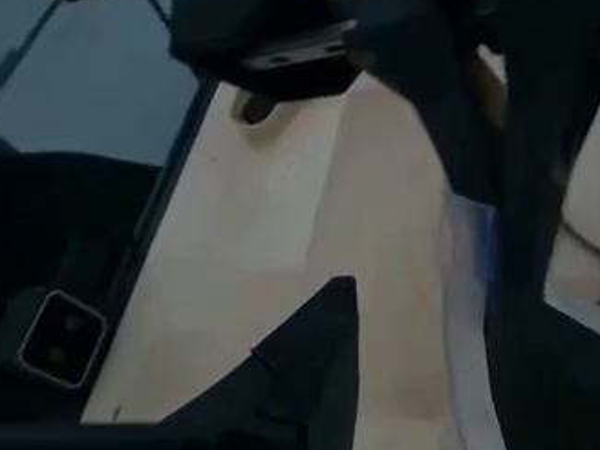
### What's the camera depth reading for the spot at pixel (260, 152)?
402 mm.

### What is the Euclidean distance between the spot at pixel (538, 249) and the spot at pixel (558, 258)?
139 mm.

### Depth reading at the spot at pixel (417, 132)?
349 mm.

